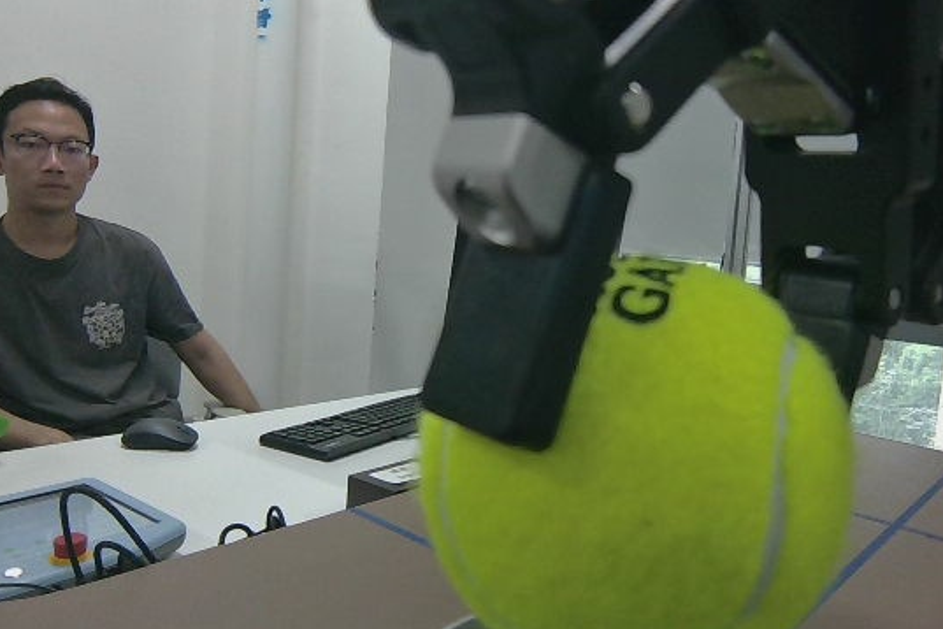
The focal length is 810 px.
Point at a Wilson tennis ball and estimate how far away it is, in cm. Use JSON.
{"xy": [647, 554], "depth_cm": 16.7}
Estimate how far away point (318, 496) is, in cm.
107.2
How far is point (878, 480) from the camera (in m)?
1.014
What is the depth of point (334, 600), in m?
0.600
